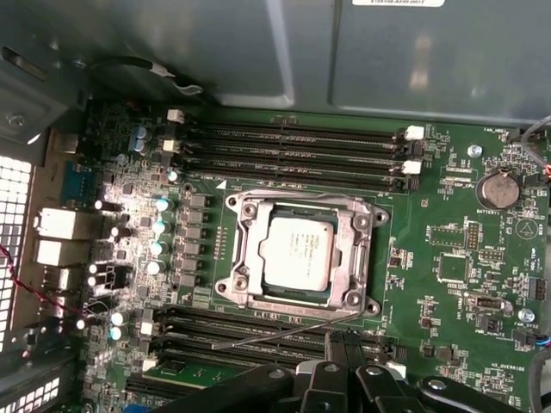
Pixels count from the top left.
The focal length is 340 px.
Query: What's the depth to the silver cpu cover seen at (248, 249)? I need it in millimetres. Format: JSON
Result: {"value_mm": 212}
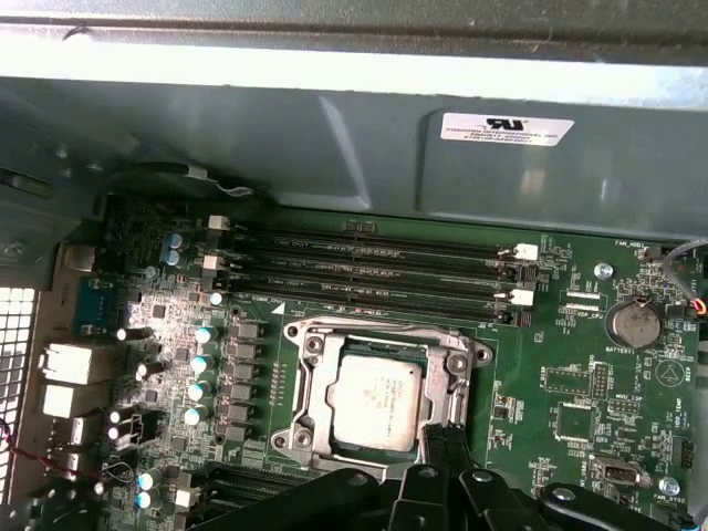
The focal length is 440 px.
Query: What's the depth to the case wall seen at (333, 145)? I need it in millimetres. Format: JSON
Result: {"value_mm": 139}
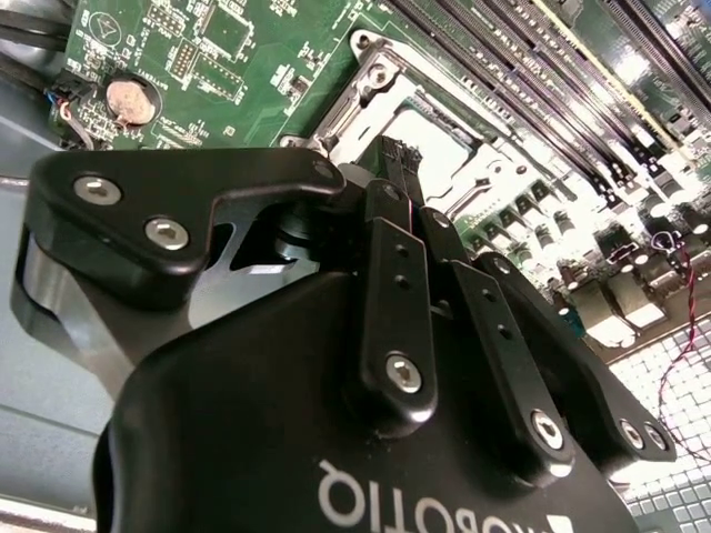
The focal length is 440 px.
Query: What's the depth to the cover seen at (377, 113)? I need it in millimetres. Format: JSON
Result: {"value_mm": 184}
